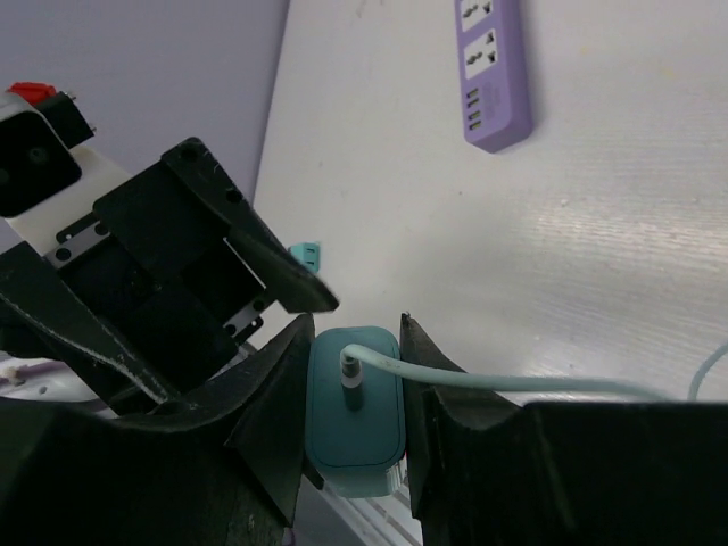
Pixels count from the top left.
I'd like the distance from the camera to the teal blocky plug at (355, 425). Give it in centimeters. 12.3 centimetres
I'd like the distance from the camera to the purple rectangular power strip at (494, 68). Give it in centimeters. 37.7 centimetres
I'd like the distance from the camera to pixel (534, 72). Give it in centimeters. 38.0 centimetres
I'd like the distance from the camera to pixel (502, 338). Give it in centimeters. 37.7 centimetres
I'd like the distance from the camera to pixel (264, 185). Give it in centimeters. 79.7 centimetres
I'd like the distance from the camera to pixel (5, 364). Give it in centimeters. 32.1 centimetres
